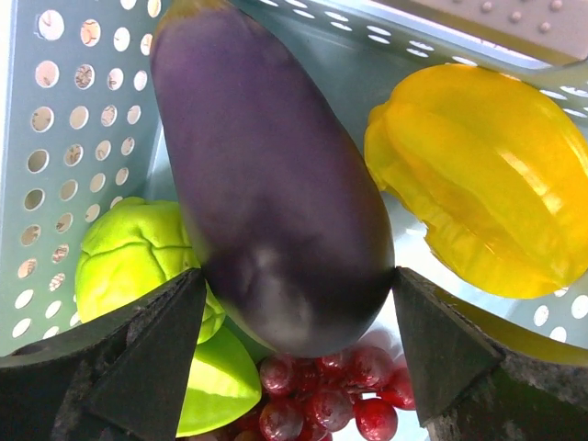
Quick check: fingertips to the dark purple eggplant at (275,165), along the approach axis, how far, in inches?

Roughly 0.4 in

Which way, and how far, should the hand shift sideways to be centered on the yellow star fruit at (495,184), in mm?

63 mm right

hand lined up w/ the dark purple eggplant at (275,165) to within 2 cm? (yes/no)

No

